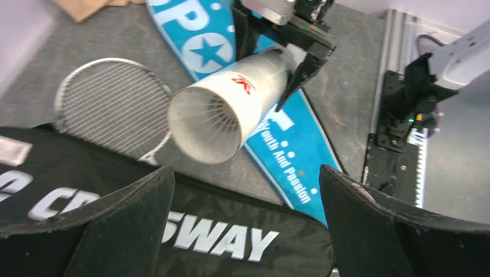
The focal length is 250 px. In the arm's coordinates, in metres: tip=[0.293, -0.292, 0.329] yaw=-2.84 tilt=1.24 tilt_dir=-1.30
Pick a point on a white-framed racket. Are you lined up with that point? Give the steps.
White-framed racket: pixel (112, 98)
Spot straight below the gripper: (231, 210)
Error right in the picture ≈ -0.233 m
Error up in the picture ≈ 0.212 m
Picture right, in the arm's axes = (cos(yaw), sin(yaw)) = (cos(-2.84), sin(-2.84)) = (-0.955, -0.297)
Picture up, in the arm's axes = (-sin(yaw), cos(yaw)) = (0.297, -0.955)
Move = error right · picture right + error up · picture up = -0.233 · (-0.955, -0.297) + 0.212 · (0.297, -0.955) = (0.285, -0.133) m
Target = tip + move = (0.293, -0.292) + (0.285, -0.133) = (0.578, -0.425) m
Length of the move = √(0.285² + (-0.133)²) = 0.315 m
Lined up (within 0.02 m)? 0.315 ≥ 0.02, so no
